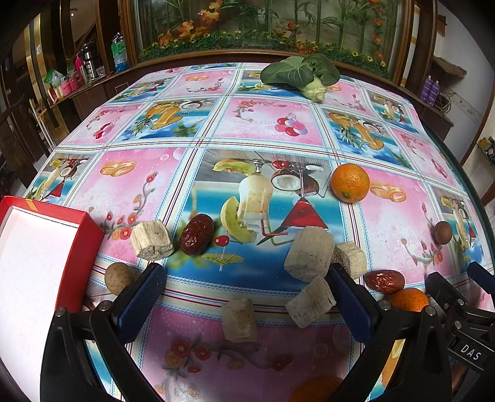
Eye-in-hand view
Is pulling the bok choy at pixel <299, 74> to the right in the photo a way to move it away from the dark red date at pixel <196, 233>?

Yes.

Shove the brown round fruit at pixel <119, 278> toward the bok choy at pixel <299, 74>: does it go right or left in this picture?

Right.

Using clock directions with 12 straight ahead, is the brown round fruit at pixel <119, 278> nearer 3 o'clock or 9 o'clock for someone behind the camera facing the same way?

9 o'clock.

